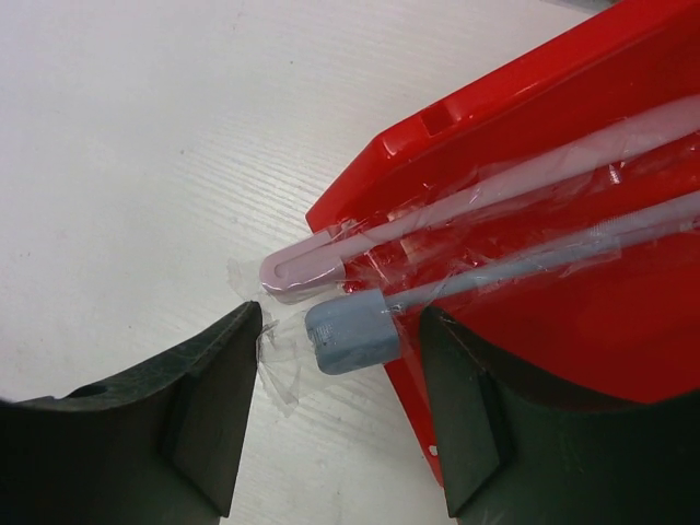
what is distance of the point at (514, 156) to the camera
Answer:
It's 14.6 centimeters away.
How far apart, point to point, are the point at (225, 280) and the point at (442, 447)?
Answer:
About 13.7 centimeters.
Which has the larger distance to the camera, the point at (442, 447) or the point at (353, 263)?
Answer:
My answer is the point at (353, 263).
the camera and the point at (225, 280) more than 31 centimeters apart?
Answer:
no
